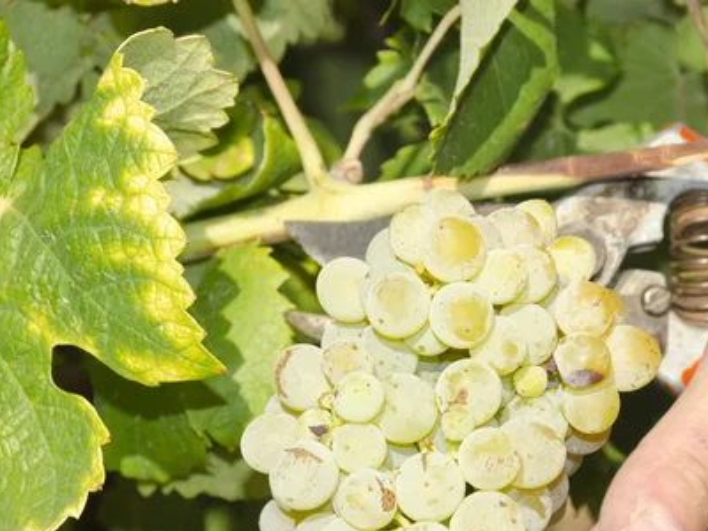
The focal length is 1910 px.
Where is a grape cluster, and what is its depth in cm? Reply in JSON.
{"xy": [441, 422], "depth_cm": 37.0}
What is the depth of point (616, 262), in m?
0.423
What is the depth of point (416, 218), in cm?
37.7
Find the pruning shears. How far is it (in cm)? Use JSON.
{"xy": [669, 220], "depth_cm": 43.4}
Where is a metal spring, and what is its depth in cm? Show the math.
Location: (701, 253)
Edge pixels: (700, 324), (705, 190)
Span in pixels = √((705 - 700)² + (324 - 190)²) = 134 px
Physical span ≈ 3.0 cm
Distance from the camera = focal length · physical span / span in pixels = 1910 · 3.0 / 134 = 42.8 cm
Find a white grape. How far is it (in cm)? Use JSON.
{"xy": [487, 528], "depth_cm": 36.4}
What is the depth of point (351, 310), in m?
0.381
